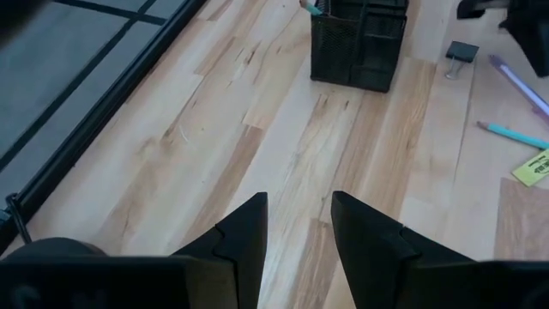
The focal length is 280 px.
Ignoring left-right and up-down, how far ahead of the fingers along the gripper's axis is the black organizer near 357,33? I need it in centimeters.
The approach depth from the fingertips to the black organizer near 357,33 is about 23.9 cm.

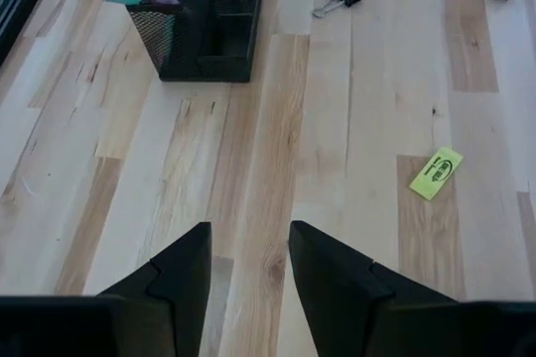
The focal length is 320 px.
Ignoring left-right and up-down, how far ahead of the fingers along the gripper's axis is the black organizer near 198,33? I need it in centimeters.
The approach depth from the fingertips to the black organizer near 198,33 is about 25.8 cm.

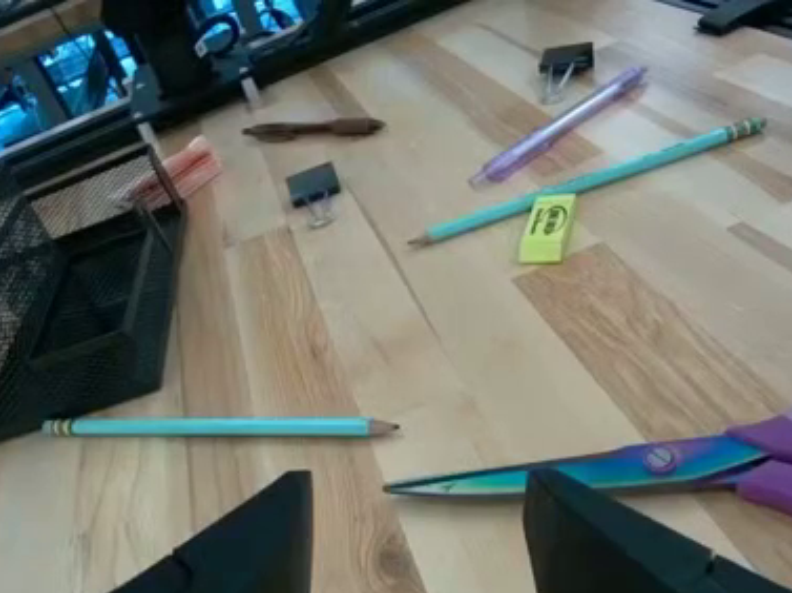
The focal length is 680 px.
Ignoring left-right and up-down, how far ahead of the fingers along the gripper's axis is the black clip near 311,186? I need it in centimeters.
The approach depth from the fingertips to the black clip near 311,186 is about 36.2 cm.

